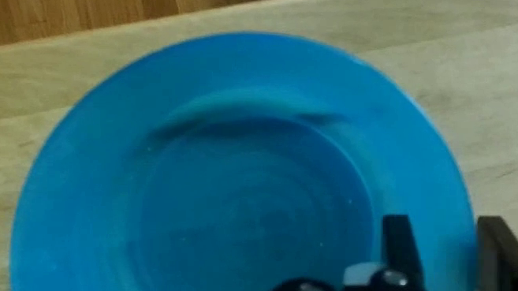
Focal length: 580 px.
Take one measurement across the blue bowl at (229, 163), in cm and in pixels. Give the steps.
True size ≈ 11.9 cm
Opposite edges: (10, 266), (449, 154)
Size in the image = √((449 - 10)² + (266 - 154)²) = 453 px
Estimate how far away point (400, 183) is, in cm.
18.1
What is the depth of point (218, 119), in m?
0.186
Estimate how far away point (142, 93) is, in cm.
15.5
